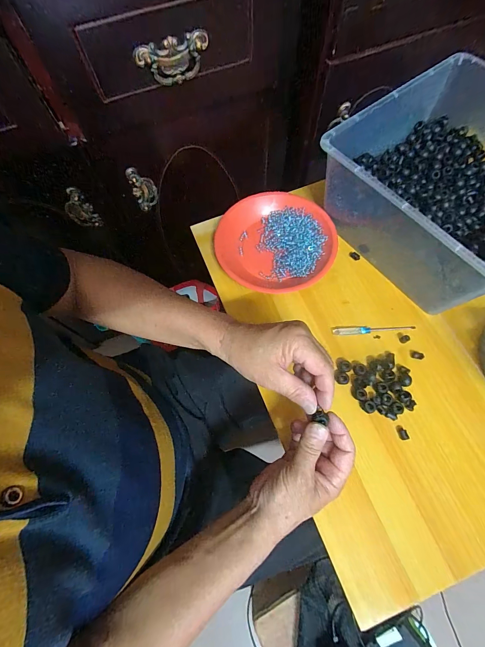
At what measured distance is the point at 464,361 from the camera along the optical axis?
0.434 m

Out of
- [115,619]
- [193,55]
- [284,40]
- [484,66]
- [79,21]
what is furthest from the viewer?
[484,66]

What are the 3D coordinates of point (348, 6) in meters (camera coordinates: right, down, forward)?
(0.133, -0.397, 0.377)

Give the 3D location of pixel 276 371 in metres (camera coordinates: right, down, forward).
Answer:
(0.034, 0.049, 0.295)

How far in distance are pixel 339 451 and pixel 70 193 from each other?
553 mm

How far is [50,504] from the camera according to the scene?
0.642 ft

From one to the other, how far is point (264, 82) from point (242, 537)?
1.957ft

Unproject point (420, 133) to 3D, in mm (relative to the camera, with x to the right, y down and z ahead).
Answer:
(320, -342, 539)

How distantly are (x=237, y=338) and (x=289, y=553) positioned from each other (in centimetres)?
39.3

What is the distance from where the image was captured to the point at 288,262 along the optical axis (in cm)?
48.9

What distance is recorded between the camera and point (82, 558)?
23.5cm

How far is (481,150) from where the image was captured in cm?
51.4

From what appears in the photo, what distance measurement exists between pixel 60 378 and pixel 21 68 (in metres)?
0.364

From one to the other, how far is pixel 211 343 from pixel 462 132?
1.908 ft

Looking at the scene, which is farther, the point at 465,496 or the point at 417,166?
the point at 417,166

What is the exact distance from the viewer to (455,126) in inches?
20.90

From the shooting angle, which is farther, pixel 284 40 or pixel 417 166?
pixel 417 166

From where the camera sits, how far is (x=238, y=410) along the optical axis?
1.669ft

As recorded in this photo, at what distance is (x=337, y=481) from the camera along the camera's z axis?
0.307 metres

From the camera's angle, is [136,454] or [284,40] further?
[284,40]

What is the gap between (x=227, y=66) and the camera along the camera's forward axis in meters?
0.406

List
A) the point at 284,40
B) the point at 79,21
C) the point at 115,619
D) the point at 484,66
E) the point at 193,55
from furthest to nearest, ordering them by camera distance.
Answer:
1. the point at 484,66
2. the point at 284,40
3. the point at 193,55
4. the point at 79,21
5. the point at 115,619

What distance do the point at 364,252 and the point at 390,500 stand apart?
371 millimetres
